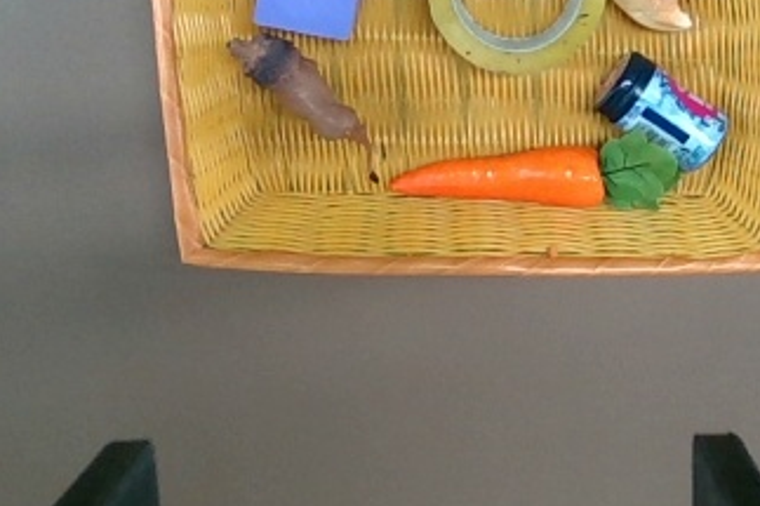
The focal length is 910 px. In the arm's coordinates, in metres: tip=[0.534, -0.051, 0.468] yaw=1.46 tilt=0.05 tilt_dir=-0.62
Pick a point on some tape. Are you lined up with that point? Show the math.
Tape: at (490, 50)
Going straight down, the gripper lands at: (481, 97)
Offset right in the image ~ 0.008 m
Offset up in the image ~ 0.036 m
Image right, in the arm's axes = (cos(yaw), sin(yaw)) = (cos(1.46), sin(1.46)) = (0.111, 0.994)
Image up, in the arm's axes = (-sin(yaw), cos(yaw)) = (-0.994, 0.111)
Move = offset right * image right + offset up * image up = 0.008 * (0.111, 0.994) + 0.036 * (-0.994, 0.111) = (-0.035, 0.012) m
Goal = tip + move = (0.534, -0.051) + (-0.035, 0.012) = (0.499, -0.039) m
Distance to move = sqrt((-0.035)**2 + 0.012**2) = 0.037 m
Lined up (within 0.02 m)? 0.037 >= 0.02, so no
